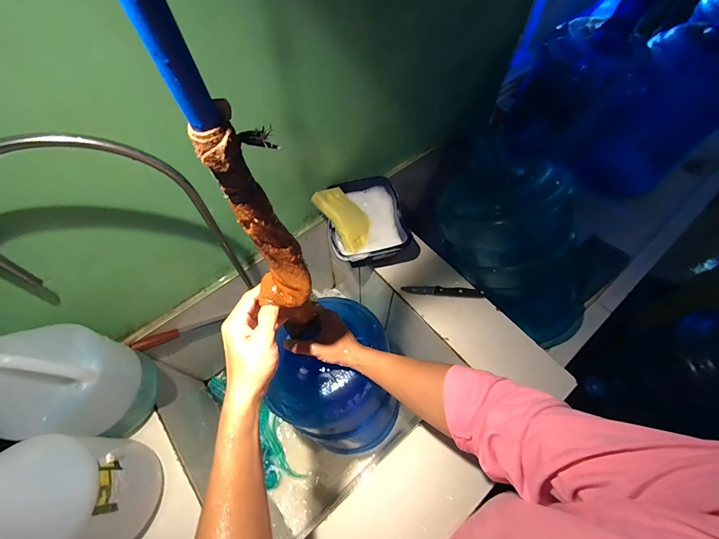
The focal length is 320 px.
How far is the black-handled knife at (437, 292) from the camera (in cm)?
67.8
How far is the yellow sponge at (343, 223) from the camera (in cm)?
69.0
